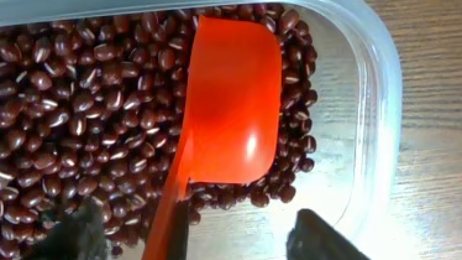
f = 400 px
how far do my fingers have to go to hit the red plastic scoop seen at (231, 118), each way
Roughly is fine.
0.01 m right; 0.01 m up; 0.03 m forward

